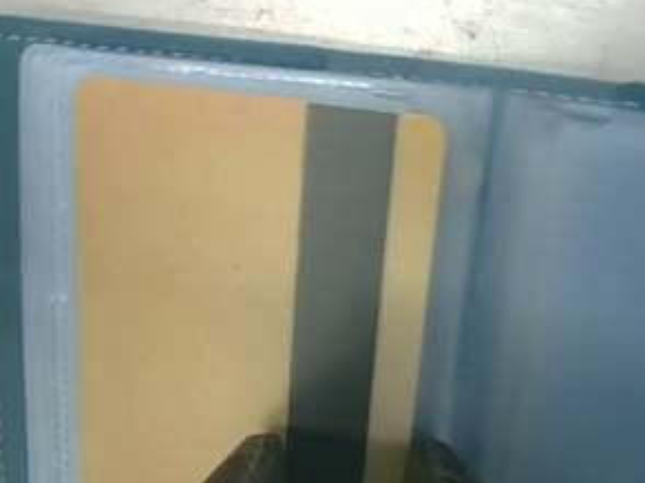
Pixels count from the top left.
I'd like to know the distance between point (498,424) and point (374,23).
[1] 1.7 inches
[2] 1.2 inches
[3] 2.4 inches
-> 3
What is the depth value of point (374,23)?
[1] 9.2 inches
[2] 2.1 inches
[3] 5.6 inches
[4] 3.4 inches
-> 3
Depth reading at point (9,124)?
[1] 6.2 inches
[2] 13.2 inches
[3] 9.0 inches
-> 1
